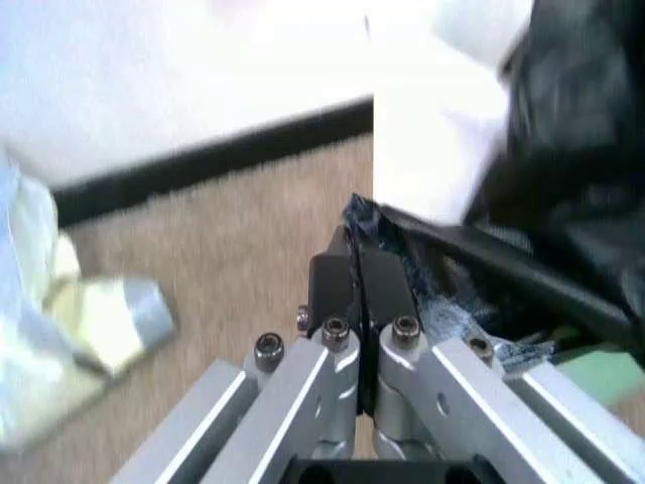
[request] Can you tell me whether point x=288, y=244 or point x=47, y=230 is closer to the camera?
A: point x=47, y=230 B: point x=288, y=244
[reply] A
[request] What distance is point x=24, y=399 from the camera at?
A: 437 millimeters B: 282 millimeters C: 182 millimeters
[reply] B
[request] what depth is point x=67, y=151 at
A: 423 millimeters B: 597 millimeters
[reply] A
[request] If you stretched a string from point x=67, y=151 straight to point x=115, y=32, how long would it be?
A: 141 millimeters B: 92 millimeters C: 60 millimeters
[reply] A
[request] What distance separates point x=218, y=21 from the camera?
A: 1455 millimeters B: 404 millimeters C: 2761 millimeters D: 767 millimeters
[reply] B
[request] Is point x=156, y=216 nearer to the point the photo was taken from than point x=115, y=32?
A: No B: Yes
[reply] A
